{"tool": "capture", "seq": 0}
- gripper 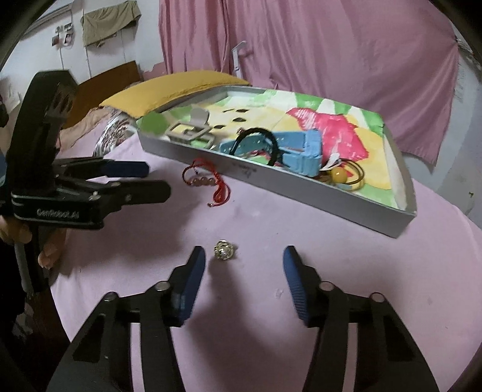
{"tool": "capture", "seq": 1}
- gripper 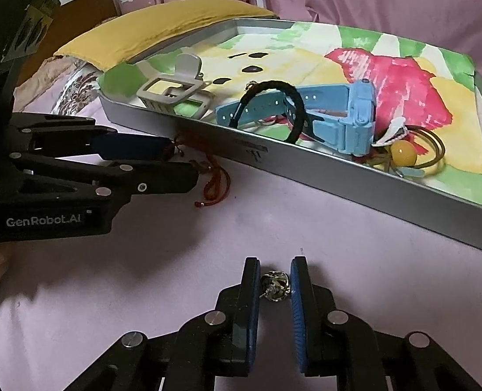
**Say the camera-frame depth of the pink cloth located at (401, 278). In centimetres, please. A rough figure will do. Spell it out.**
eleven centimetres

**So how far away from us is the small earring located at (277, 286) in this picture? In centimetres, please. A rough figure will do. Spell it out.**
twelve centimetres

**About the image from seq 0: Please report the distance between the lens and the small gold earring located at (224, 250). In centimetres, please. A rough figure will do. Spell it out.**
thirteen centimetres

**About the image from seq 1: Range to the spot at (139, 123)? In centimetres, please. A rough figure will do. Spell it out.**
twenty centimetres

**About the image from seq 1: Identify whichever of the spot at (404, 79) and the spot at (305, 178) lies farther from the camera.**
the spot at (404, 79)

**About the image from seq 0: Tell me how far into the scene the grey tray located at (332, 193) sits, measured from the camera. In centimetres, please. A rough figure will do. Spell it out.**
thirteen centimetres

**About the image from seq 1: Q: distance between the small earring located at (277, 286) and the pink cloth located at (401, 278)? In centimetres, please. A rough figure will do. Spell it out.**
six centimetres

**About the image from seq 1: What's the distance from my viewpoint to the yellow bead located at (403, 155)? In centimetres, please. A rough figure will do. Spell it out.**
thirteen centimetres

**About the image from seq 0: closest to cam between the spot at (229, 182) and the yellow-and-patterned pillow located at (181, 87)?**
the spot at (229, 182)

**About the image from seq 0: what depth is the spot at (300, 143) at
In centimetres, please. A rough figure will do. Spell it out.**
twenty centimetres

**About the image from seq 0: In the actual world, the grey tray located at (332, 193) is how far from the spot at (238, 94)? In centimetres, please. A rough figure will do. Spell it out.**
thirty-three centimetres

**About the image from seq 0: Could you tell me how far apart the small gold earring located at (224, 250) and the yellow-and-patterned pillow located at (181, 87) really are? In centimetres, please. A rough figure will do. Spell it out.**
sixty-four centimetres

